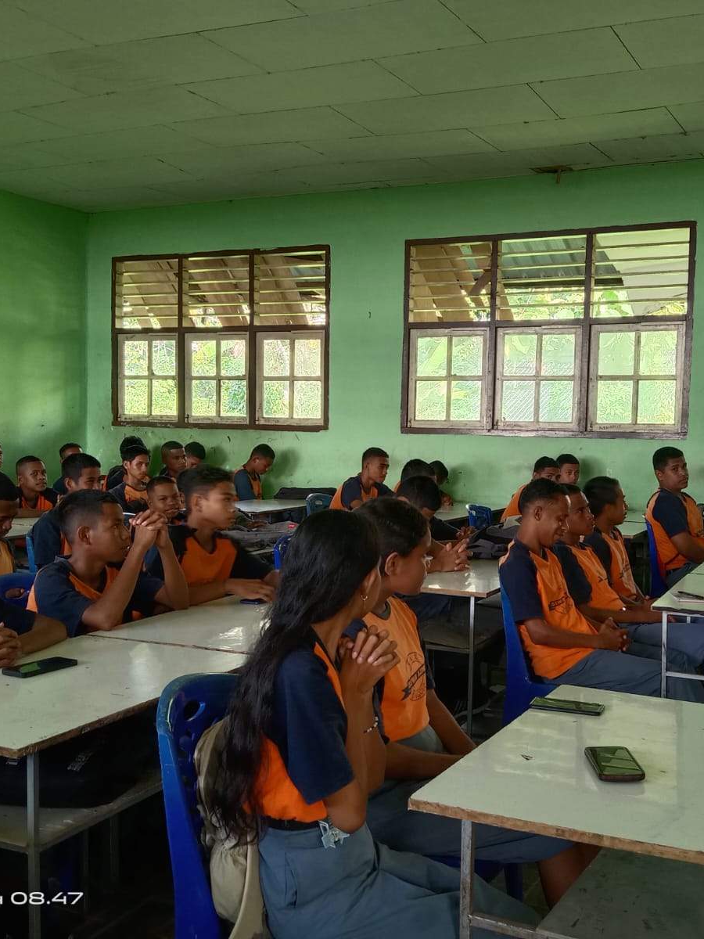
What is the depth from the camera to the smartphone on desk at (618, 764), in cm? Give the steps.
Opposite edges: (584, 748), (645, 777)
Actual span across the line of sight ≈ 12.4 cm
Apparent span = √((645 - 584)² + (777 - 748)²) = 68 px
Focal length ≈ 930 px
Depth = focal length · actual span / apparent span = 930 · 12.4 / 68 = 169.6 cm
